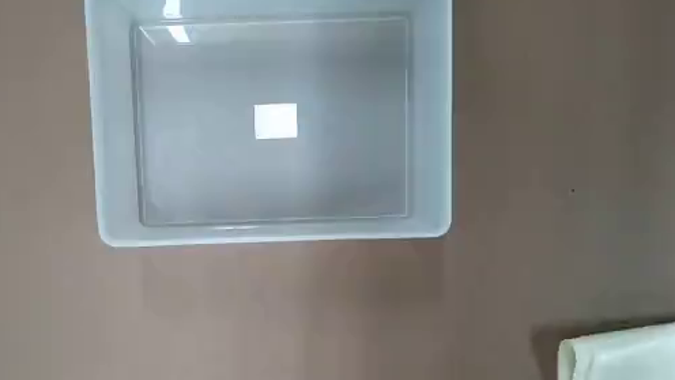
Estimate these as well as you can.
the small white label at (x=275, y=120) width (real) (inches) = 1.8
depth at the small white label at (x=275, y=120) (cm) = 57.0
